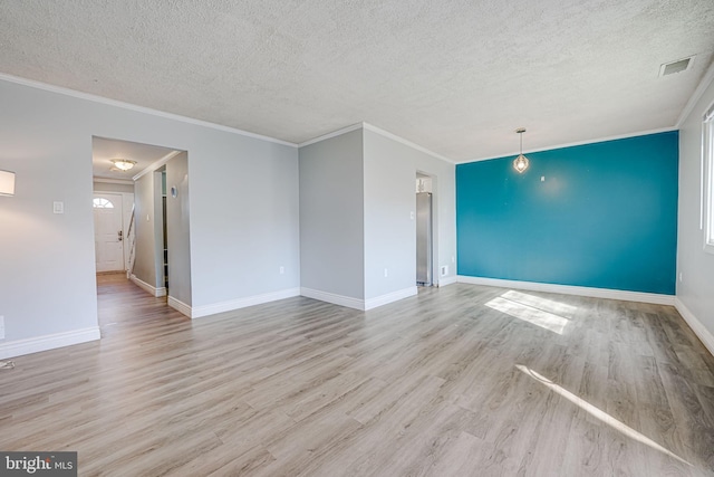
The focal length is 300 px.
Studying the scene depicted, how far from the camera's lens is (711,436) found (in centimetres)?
164

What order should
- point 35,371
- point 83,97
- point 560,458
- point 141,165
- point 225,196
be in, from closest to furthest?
point 560,458, point 35,371, point 83,97, point 225,196, point 141,165

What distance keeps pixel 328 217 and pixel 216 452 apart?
3.41m

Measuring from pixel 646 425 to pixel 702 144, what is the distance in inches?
124

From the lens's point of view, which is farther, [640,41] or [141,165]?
[141,165]

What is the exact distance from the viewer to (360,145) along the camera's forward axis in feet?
13.5

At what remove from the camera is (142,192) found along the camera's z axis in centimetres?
613

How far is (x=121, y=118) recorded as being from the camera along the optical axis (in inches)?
130

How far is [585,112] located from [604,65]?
1273mm

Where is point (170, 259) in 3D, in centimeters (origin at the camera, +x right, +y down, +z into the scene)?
(-289, 33, 460)

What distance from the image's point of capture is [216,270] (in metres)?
4.11

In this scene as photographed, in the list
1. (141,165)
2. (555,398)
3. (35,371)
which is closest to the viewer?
(555,398)

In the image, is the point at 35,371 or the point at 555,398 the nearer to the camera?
the point at 555,398

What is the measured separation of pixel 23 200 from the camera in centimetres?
277

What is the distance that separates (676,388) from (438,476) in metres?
2.06

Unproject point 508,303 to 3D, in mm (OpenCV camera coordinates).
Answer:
(2334, 999, 4590)

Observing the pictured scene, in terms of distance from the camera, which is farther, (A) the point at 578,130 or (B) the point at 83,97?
(A) the point at 578,130

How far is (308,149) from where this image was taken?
16.2 feet

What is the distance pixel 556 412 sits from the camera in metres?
1.88

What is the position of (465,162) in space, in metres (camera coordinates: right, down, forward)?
(2.32, -1.62, 6.33)

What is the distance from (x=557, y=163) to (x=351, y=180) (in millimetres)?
3728

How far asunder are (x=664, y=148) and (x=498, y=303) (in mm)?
3314

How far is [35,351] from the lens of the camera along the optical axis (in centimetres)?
280
